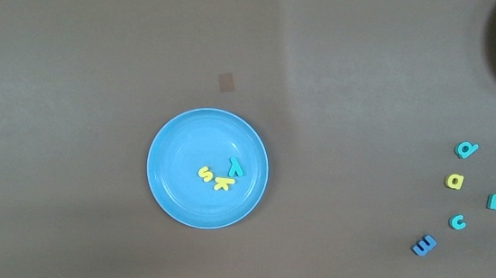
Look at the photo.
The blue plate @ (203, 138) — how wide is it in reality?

19.8 centimetres

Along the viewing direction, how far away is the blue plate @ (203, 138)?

58.2 centimetres

